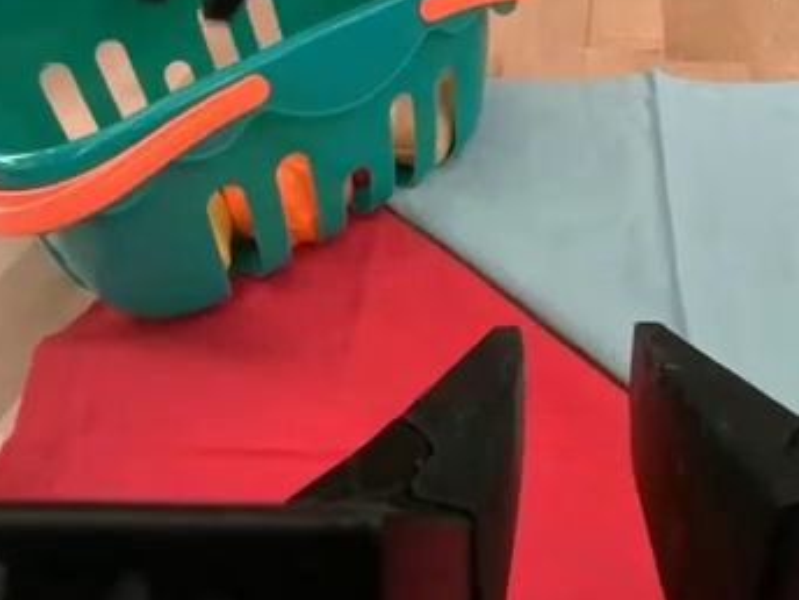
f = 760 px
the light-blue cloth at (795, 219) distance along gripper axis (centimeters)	20.2
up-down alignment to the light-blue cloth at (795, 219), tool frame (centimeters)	down 4.8
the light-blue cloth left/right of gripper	right
